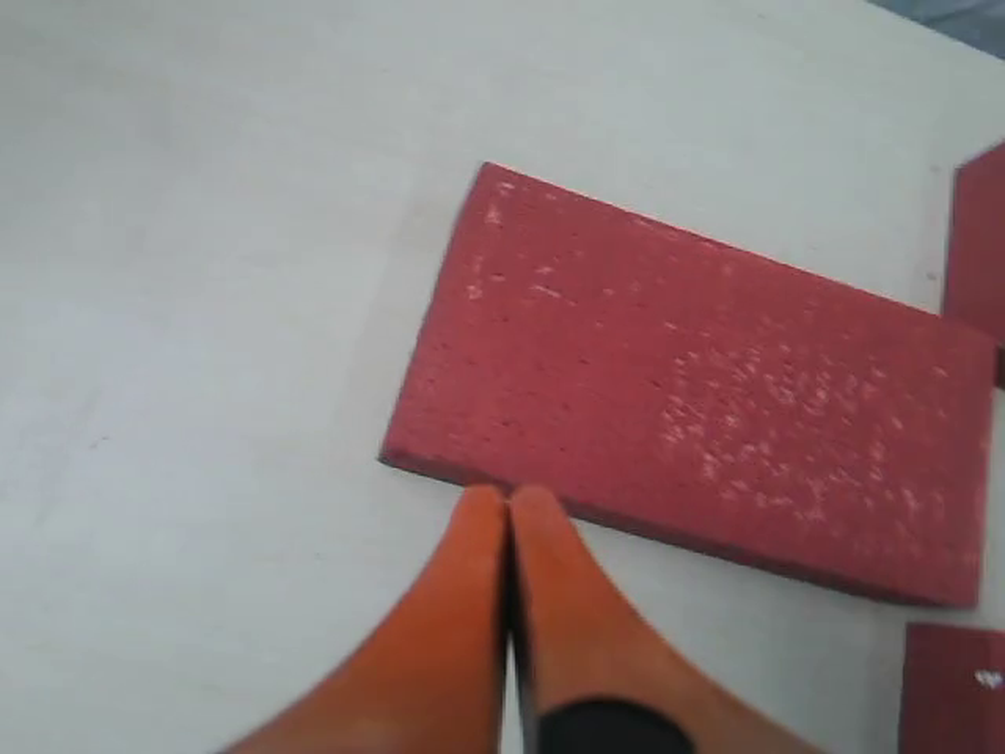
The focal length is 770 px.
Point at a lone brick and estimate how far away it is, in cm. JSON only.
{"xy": [705, 409], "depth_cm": 30.3}
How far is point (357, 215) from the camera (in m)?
0.338
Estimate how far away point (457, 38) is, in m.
0.374
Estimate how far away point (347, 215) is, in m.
0.337
